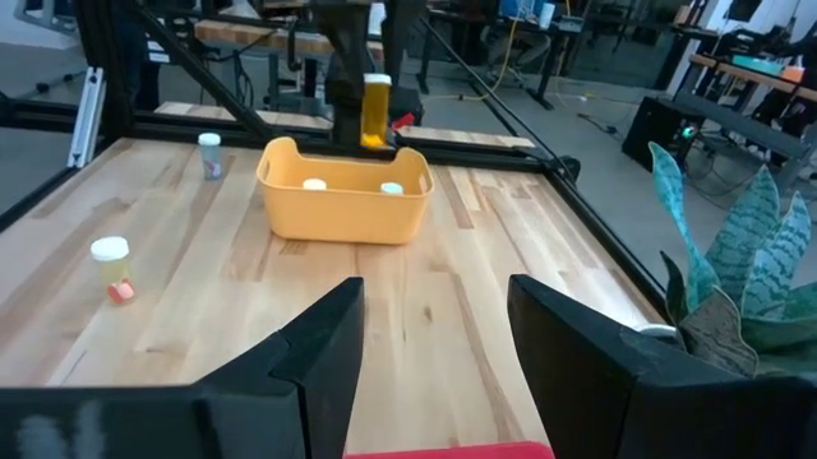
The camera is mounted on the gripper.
How far left/right must the TCP travel to sit in line with the white ribbed cap @ 109,247 in meters? No need to be exact.
Answer: 0.26 metres to the left
How much further along its pointing direction must the tool tip go to reach the level of the white ribbed cap @ 109,247 in meters? No need to be exact.
Answer: About 0.22 metres
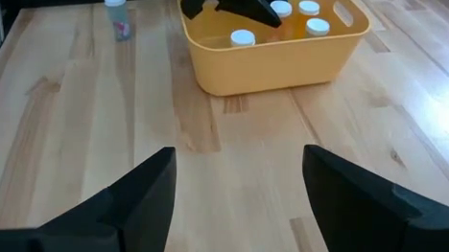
How far left/right must the TCP travel to sit in line with the bottle @ 318,26 in meters? No need to be exact.
Answer: 0.10 metres to the right
How much further along its pointing direction must the tool tip go to reach the level of the bottle @ 318,26 in meters? No need to be exact.
Answer: About 0.27 metres
